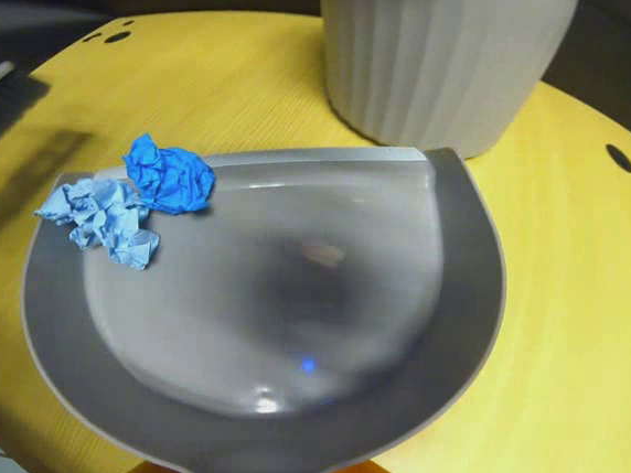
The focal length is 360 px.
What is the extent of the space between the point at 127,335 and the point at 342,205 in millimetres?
139

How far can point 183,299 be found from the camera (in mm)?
165

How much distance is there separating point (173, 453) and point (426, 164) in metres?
0.21

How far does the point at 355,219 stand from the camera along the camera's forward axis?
0.19 m

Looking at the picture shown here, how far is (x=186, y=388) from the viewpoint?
0.14 m

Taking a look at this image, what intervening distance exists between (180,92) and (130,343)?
0.28m

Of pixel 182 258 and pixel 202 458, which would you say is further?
pixel 182 258

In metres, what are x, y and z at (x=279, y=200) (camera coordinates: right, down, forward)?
(-0.020, -0.023, 0.198)

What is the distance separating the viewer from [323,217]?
193 mm

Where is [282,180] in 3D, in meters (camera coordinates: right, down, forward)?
(-0.018, -0.037, 0.202)

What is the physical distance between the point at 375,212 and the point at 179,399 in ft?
0.49

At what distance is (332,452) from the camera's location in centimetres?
10.1

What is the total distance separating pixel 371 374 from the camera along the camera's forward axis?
0.15 m

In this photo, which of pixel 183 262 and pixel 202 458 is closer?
pixel 202 458

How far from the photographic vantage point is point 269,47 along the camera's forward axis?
356mm

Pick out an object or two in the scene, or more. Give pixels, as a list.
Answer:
- dustpan (316, 305)
- white ribbed garbage bin (437, 41)

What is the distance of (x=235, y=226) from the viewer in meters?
0.19

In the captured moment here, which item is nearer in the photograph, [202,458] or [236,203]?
[202,458]
